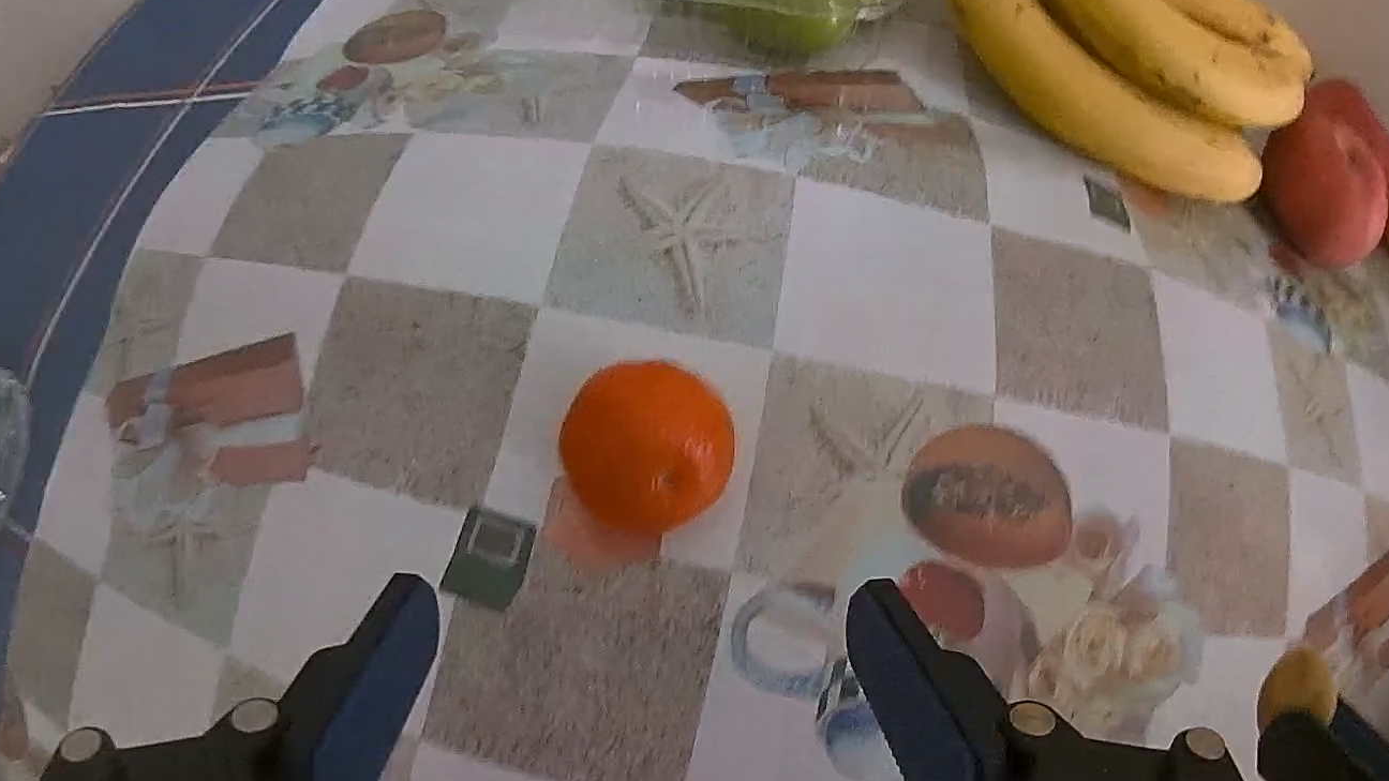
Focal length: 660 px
Q1. The orange located at x=645, y=436 width (centimeters)?
A1. Close to 3.9 cm.

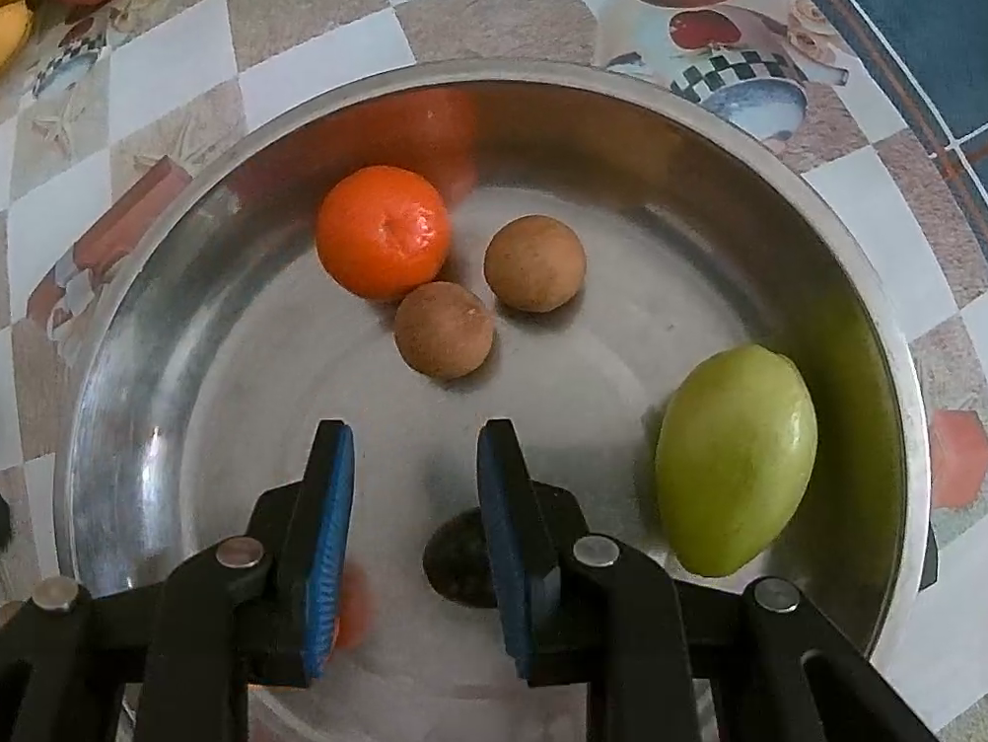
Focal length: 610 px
Q2. The small brown fruit located at x=442, y=324 width (centimeters)?
A2. Close to 2.7 cm.

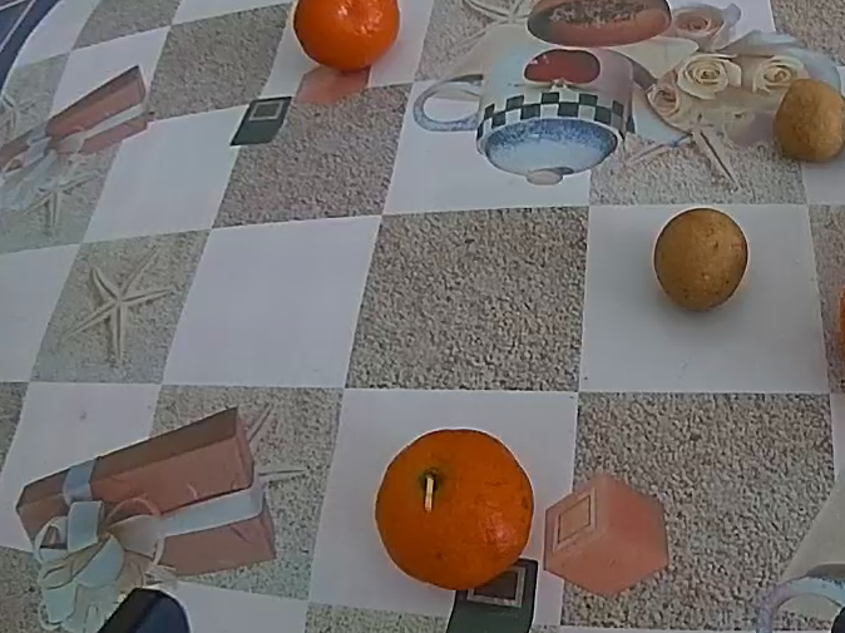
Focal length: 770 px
Q3. The brown fruit located at x=701, y=248 width (centimeters)?
A3. Close to 2.4 cm.

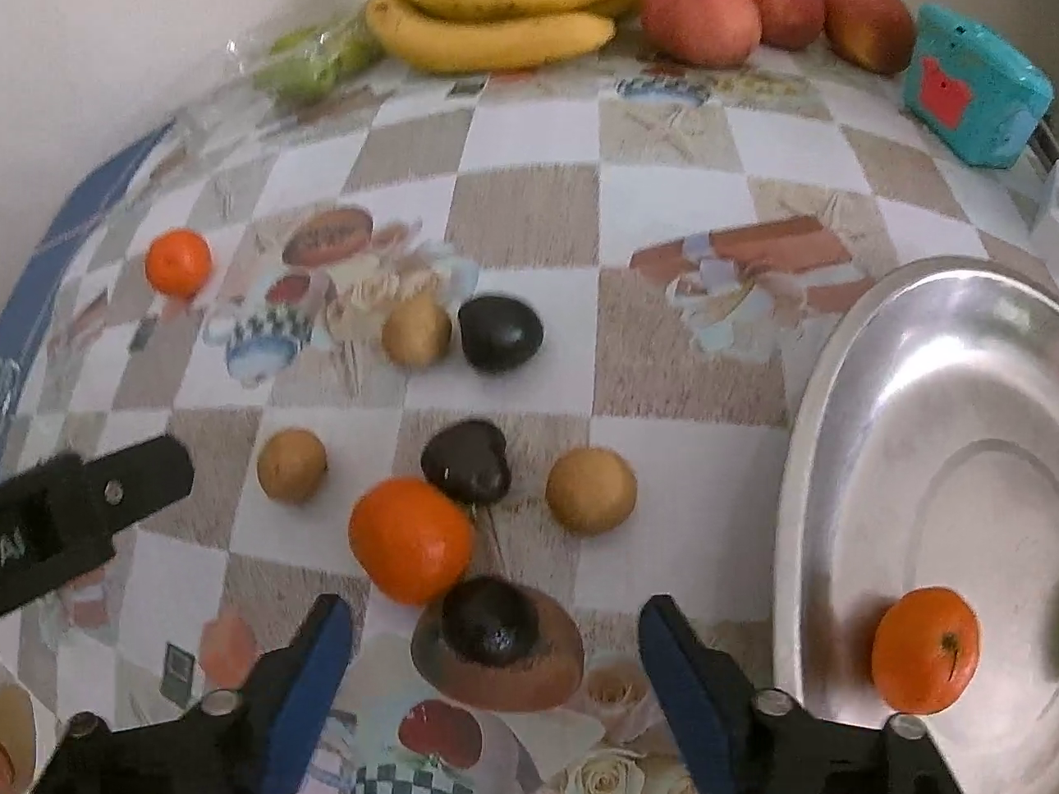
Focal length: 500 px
Q4. The smooth orange located at x=409, y=536 width (centimeters)?
A4. Close to 3.5 cm.

